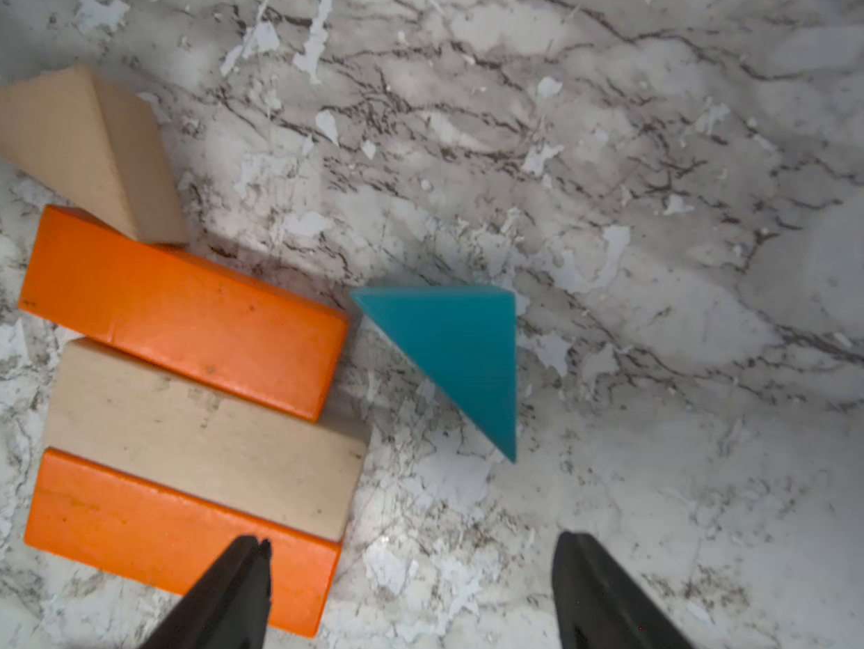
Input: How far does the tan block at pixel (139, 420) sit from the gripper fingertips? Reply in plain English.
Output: From the end effector fingertips to the tan block at pixel (139, 420) it is 84 millimetres.
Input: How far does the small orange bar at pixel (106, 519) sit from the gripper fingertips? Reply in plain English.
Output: From the end effector fingertips to the small orange bar at pixel (106, 519) it is 93 millimetres.
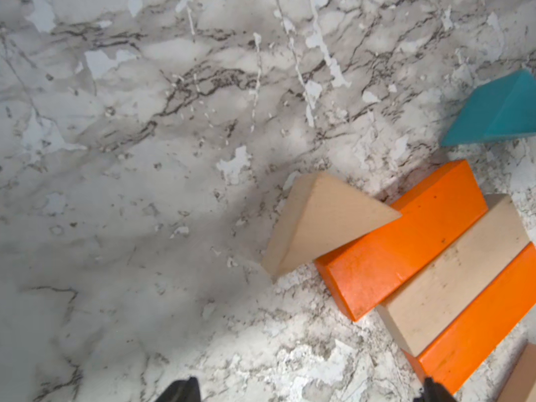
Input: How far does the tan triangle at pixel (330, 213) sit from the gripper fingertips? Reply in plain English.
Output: From the end effector fingertips to the tan triangle at pixel (330, 213) it is 61 millimetres.
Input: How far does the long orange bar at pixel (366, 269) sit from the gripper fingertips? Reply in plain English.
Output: From the end effector fingertips to the long orange bar at pixel (366, 269) it is 63 millimetres.
